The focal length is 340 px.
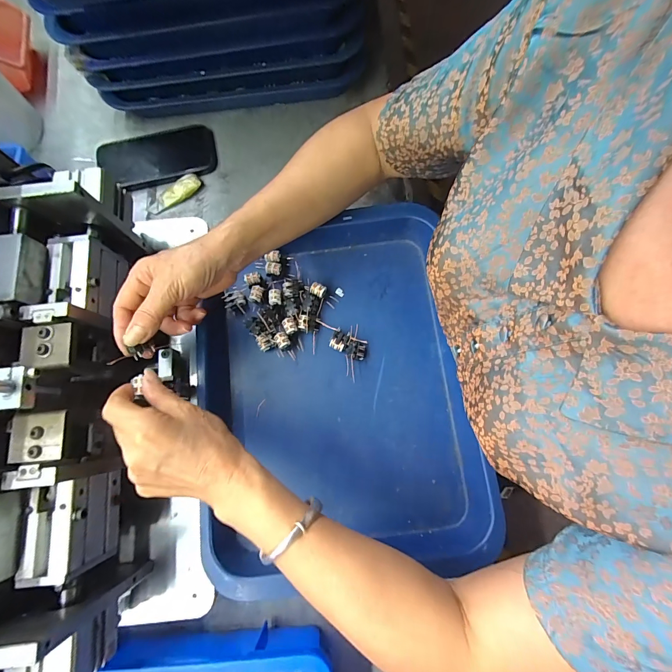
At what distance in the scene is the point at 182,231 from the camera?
444 millimetres

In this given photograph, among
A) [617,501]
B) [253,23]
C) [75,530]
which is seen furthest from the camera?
[253,23]

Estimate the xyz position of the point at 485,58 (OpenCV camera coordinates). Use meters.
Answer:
(0.098, -0.182, 0.222)

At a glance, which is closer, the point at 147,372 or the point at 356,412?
the point at 147,372

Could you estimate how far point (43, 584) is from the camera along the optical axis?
0.825 feet

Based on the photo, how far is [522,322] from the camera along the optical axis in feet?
0.734

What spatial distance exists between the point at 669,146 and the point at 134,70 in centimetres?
57.9

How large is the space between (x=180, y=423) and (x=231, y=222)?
0.179m

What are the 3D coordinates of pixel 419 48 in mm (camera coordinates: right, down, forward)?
(359, -1232, 1459)

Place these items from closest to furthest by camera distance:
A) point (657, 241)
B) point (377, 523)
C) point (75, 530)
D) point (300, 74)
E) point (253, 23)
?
point (657, 241), point (75, 530), point (377, 523), point (253, 23), point (300, 74)

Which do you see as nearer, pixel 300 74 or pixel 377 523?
pixel 377 523

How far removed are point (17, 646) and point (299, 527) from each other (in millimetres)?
189

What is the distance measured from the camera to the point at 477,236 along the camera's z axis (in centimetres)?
22.9

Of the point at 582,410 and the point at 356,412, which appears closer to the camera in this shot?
the point at 582,410

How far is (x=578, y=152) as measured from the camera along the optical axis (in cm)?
17.6

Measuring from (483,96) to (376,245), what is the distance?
21.1 cm

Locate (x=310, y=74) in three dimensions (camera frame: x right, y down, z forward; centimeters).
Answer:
(-3.4, -36.0, 47.0)

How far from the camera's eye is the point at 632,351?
16.3cm

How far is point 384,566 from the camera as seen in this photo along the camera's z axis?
9.40 inches

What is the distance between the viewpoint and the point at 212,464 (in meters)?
0.255

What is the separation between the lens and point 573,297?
18.1 cm

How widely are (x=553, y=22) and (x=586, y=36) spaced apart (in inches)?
0.70

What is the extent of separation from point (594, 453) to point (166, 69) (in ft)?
2.018
